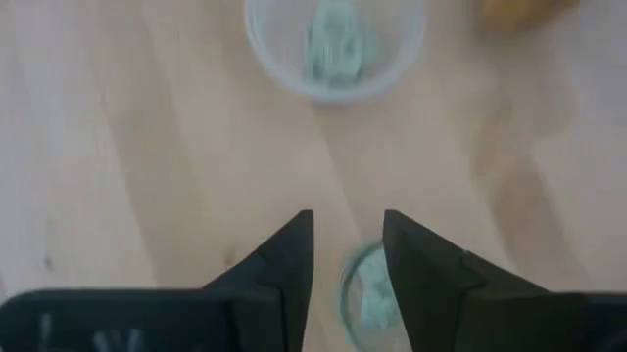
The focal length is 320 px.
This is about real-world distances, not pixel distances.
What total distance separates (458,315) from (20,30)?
316mm

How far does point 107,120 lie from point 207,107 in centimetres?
6.9

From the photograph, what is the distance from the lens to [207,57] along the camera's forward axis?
0.228 m

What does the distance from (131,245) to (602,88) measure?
35.8 cm

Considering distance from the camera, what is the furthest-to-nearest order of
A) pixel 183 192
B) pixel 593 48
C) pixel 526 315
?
pixel 593 48
pixel 183 192
pixel 526 315

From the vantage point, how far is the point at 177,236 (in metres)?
0.209

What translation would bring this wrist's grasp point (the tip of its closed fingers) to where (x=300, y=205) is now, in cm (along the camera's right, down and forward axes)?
(-1.9, 0.2, 10.7)

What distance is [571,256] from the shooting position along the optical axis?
0.221 m

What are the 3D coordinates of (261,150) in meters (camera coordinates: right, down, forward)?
(-0.036, -0.018, 0.220)

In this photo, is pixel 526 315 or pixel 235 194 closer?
pixel 526 315

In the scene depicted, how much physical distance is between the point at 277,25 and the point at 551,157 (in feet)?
0.711

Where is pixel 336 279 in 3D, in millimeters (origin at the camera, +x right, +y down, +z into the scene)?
(16, 69, 211)

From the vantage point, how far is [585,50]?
0.796 feet

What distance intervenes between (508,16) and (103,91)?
27.6 centimetres

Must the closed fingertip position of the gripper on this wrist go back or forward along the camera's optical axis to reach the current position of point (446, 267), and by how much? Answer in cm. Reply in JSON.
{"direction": "back", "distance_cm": 4.2}

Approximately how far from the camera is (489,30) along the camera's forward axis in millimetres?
241

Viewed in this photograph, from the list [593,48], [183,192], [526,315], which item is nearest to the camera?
[526,315]

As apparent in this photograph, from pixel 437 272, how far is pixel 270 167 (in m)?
0.163

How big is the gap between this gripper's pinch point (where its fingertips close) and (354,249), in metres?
0.111

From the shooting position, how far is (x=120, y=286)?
0.667ft

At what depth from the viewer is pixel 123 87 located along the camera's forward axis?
0.730 feet

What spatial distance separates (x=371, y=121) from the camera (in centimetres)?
22.7

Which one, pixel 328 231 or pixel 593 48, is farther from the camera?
pixel 593 48

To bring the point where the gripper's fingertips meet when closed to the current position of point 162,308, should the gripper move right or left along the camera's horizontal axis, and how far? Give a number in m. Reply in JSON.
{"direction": "left", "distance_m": 0.027}

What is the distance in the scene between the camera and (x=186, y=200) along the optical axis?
21.3 cm

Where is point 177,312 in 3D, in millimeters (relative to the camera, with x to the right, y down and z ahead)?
(-14, 15, 34)

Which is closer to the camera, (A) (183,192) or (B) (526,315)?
(B) (526,315)
